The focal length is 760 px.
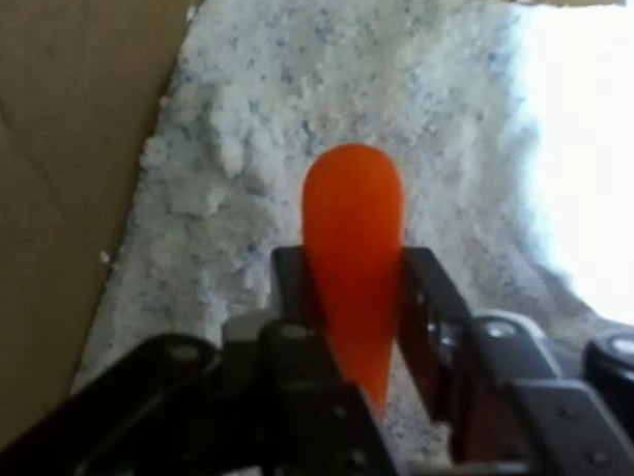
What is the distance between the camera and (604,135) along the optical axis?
0.182 metres

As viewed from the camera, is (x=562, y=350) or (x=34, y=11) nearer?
(x=34, y=11)

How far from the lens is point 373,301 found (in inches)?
6.34

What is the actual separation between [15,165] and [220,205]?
0.065m

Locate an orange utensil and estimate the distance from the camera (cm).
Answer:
(353, 193), 15.6 cm

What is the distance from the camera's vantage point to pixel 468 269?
0.191m

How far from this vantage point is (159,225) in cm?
17.7

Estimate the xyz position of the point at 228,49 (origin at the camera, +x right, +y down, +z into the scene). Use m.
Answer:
(-0.021, -0.045, 0.178)

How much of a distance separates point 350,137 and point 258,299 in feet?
0.148

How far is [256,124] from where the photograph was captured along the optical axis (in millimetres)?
178

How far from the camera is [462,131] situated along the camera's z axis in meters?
0.190

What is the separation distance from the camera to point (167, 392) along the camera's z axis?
0.356ft

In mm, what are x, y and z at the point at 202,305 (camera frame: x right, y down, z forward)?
(-28, 16, 181)

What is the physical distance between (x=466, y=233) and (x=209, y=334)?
0.220ft

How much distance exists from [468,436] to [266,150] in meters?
0.080

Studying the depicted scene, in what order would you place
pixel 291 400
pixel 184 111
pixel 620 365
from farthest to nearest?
pixel 184 111 → pixel 620 365 → pixel 291 400

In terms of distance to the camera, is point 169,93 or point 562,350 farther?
point 169,93

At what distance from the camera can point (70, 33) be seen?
0.121m
